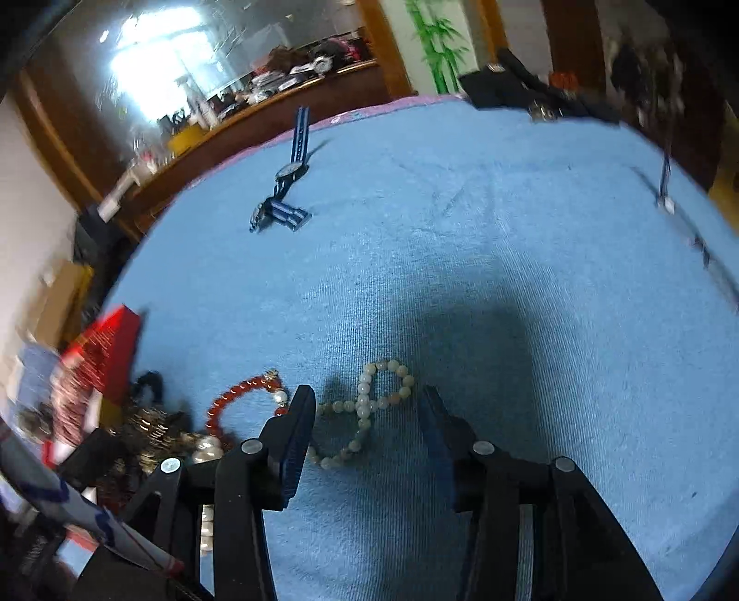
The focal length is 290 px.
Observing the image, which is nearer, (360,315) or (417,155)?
(360,315)

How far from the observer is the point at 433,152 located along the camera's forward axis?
24.7 centimetres

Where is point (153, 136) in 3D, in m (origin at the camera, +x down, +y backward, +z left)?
(-0.540, -0.526, 0.622)

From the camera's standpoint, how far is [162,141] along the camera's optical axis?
1.822 feet

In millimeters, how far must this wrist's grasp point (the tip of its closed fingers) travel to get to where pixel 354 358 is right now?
26

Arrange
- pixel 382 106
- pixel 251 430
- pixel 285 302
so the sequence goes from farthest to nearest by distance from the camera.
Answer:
1. pixel 382 106
2. pixel 285 302
3. pixel 251 430

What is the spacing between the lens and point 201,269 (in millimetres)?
263

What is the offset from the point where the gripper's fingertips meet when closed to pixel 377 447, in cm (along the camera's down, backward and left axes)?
(2.1, 1.1, -0.4)

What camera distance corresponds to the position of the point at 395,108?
1.214 ft

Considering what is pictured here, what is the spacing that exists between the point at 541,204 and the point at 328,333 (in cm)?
17.5

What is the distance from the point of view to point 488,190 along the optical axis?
19.0cm

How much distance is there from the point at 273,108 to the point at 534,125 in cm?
55.6

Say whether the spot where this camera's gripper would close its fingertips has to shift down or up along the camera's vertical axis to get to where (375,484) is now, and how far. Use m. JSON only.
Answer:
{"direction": "down", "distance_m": 0.035}

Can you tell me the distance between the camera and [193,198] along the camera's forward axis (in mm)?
448

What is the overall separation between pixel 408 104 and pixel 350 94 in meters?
0.223

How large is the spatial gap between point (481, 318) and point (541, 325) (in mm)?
32

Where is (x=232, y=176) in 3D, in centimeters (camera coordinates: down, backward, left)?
(-25.3, -41.6, 23.4)

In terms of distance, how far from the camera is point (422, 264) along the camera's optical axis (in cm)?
16.9

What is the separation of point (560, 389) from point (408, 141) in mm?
297

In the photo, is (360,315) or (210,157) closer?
(360,315)

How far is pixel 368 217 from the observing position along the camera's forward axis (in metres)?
0.213

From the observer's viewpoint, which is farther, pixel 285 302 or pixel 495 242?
pixel 285 302

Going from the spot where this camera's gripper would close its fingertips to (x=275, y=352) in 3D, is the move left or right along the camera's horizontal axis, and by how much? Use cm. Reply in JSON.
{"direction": "left", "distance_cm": 5.6}

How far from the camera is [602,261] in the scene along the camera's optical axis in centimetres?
12.6

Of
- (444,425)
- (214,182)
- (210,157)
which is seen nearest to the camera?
(444,425)

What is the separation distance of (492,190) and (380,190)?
9.6cm

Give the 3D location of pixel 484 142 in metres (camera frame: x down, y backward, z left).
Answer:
(-0.185, -0.235, -0.125)
